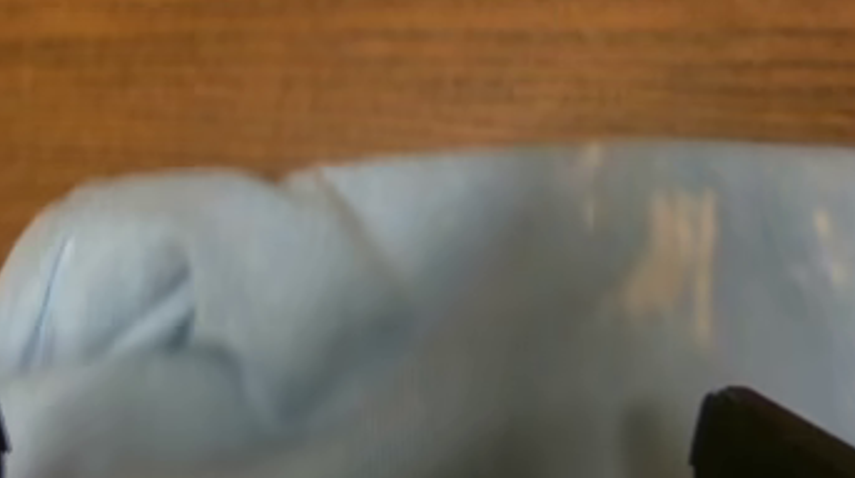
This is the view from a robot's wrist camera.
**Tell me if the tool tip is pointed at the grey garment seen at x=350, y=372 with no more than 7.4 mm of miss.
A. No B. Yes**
A.

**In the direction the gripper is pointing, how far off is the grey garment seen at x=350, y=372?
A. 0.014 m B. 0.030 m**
B.

